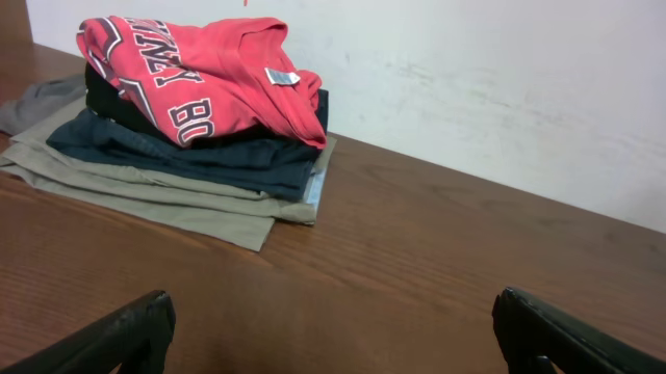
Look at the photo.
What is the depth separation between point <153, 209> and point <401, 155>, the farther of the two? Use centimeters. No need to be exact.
It's 29 cm farther away.
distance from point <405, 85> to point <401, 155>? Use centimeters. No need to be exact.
I'd say 12 cm.
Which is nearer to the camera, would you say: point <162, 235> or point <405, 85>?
Looks like point <162, 235>.
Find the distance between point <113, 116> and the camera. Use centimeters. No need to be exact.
34 cm or so.
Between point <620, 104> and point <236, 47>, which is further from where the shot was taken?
Point <620, 104> sits farther back.
